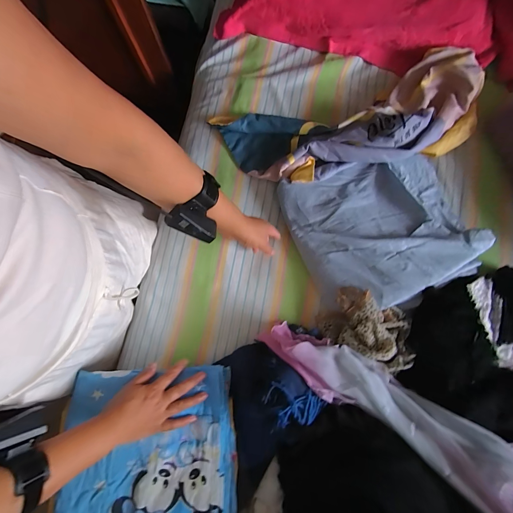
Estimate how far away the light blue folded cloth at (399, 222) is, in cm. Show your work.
Opposite edges: (328, 298), (488, 230)
Actual size ~ 36.9 cm
Size in the image = sqrt((488 - 328)**2 + (298 - 230)**2) = 174 px
Focal length ~ 280 px
Distance = focal length * actual size / size in the image = 280 * 36.9 / 174 = 59.4 cm
